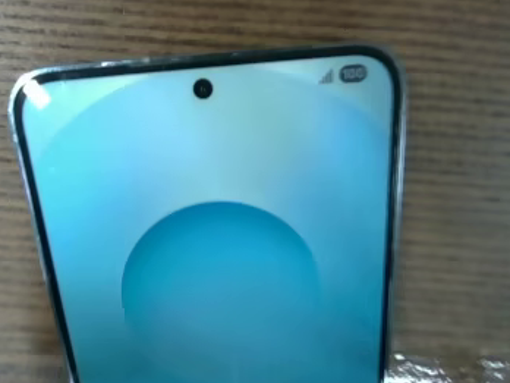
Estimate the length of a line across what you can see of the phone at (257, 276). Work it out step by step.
Actual span ~ 7.0 cm
Edge pixels: (46, 276), (390, 276)
Apparent span = 390 - 46 = 344 px
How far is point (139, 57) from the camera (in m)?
0.090
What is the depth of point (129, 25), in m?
0.088
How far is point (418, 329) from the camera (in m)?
0.111
